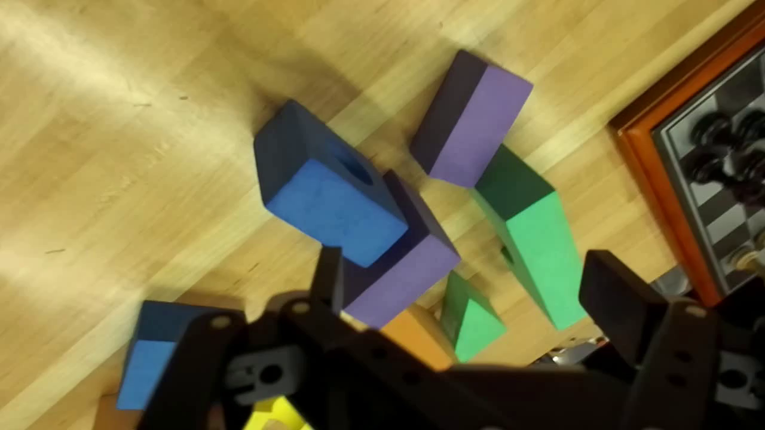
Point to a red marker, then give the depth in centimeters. can't see any red marker
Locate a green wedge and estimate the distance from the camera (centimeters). (473, 322), 40.2cm
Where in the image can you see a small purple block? (478, 125)
